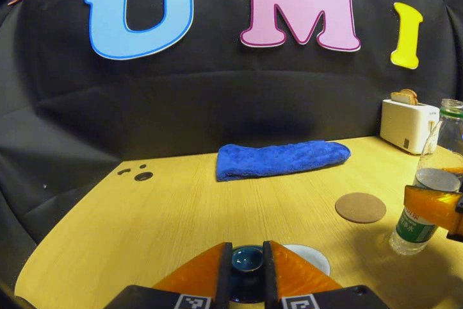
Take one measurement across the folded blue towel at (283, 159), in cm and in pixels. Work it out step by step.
Real size ≈ 34.8 cm
Edge pixels: (216, 163), (349, 157)
Size in the image = √((349 − 216)² + (163 − 157)²) = 133 px
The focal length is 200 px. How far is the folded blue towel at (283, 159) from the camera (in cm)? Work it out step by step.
Distance from the camera = focal length × real size / size in the image = 200 × 34.8 / 133 = 52.3 cm
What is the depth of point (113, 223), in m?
0.307
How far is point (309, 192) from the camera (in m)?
0.389
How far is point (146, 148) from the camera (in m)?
0.577
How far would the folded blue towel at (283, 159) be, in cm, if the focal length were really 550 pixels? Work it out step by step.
Distance from the camera = focal length × real size / size in the image = 550 × 34.8 / 133 = 143.9 cm
